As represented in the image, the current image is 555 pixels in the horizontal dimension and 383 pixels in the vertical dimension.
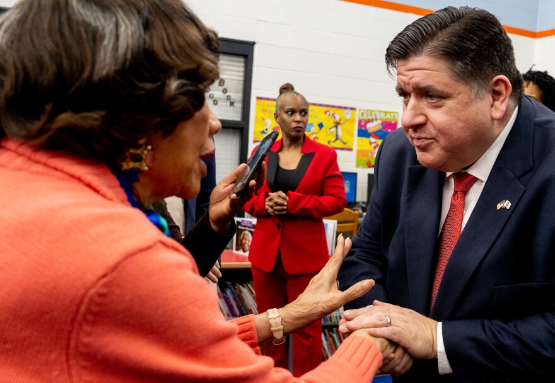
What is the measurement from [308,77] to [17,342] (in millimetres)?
4138

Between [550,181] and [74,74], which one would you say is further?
[550,181]

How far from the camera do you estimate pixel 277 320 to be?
139 cm

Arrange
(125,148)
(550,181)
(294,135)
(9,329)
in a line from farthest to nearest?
(294,135) → (550,181) → (125,148) → (9,329)

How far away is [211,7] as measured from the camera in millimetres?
4219

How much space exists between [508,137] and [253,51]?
3.35 meters

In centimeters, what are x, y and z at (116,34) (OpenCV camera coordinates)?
(-23, -23, 72)

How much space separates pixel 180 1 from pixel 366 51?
417cm

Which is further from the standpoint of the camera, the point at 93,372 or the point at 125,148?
the point at 125,148

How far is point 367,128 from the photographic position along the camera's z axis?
4.82 metres

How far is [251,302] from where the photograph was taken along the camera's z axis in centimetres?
368

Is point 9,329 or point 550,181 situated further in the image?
point 550,181

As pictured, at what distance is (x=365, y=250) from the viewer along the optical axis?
1613 millimetres

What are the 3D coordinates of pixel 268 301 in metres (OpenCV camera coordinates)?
(-0.05, 0.71, 3.16)

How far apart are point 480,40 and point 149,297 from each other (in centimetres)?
103

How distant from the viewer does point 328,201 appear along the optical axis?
3.08 meters

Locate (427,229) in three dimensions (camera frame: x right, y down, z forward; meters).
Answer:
(0.42, 0.11, 1.39)

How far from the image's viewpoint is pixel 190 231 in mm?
1591

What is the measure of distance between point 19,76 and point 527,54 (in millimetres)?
5992

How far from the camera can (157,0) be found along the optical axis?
787mm

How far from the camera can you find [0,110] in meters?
0.76

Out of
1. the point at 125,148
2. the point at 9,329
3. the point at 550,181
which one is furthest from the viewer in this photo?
the point at 550,181

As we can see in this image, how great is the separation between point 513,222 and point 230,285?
107 inches
